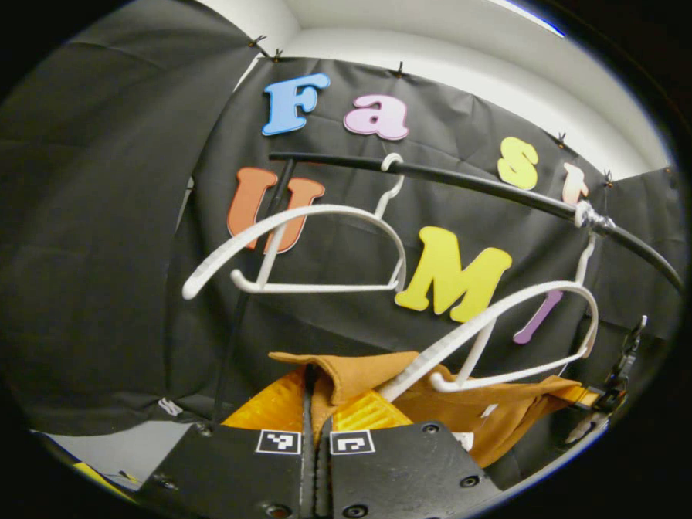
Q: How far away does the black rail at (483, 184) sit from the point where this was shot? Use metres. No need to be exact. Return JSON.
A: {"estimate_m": 0.20}
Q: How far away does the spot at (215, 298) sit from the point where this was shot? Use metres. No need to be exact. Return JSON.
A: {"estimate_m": 0.76}
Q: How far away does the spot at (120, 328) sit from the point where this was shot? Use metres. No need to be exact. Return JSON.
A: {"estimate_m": 0.55}
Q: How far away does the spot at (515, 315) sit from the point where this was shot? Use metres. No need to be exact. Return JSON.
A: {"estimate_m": 0.70}
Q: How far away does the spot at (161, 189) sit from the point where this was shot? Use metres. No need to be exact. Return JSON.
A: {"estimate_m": 0.59}
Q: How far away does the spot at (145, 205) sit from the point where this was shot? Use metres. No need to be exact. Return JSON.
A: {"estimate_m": 0.56}
